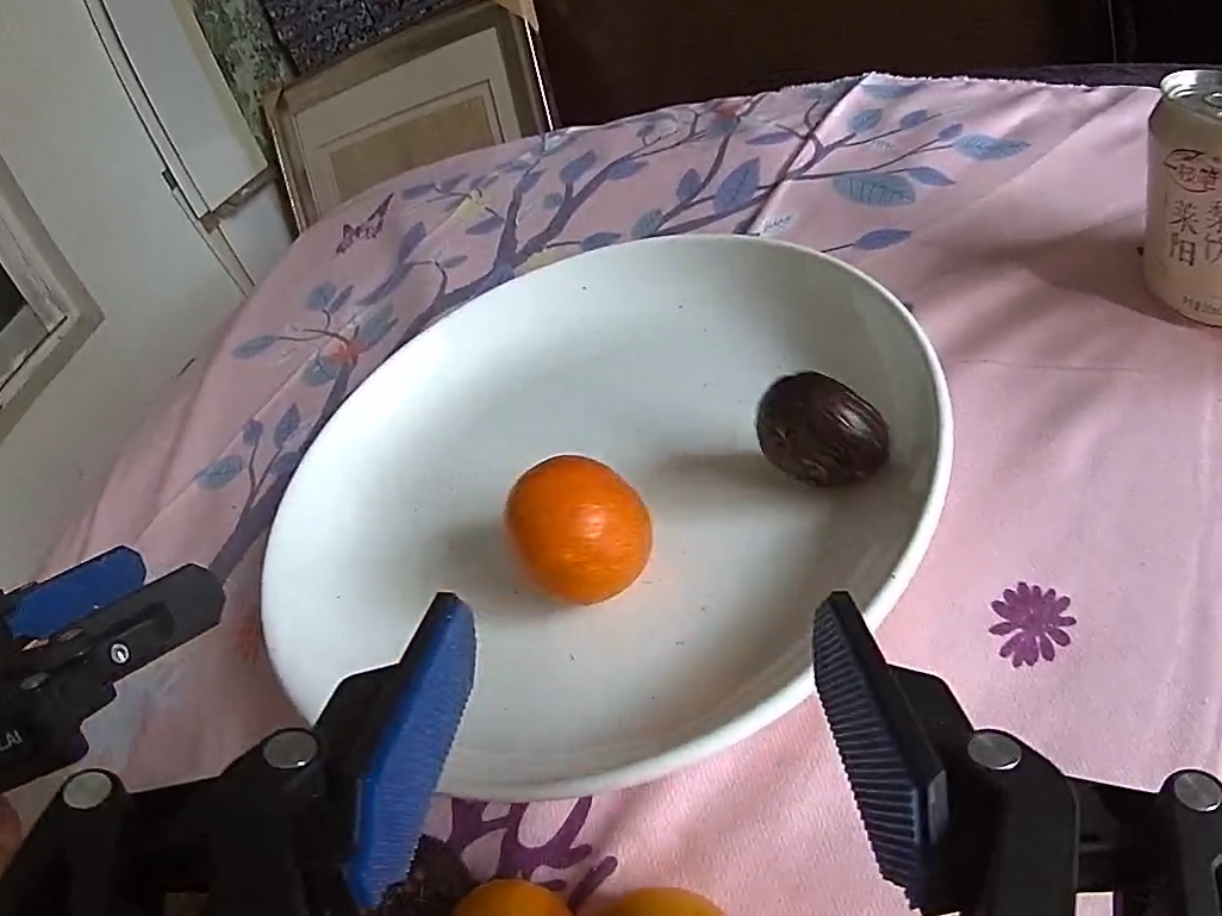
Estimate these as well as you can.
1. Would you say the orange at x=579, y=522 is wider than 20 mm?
yes
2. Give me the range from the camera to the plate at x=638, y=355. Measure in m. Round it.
around 0.32 m
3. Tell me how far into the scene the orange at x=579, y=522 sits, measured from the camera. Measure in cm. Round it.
around 21 cm
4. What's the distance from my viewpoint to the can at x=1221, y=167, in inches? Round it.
around 7 in
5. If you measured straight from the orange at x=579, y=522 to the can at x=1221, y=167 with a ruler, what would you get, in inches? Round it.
around 10 in
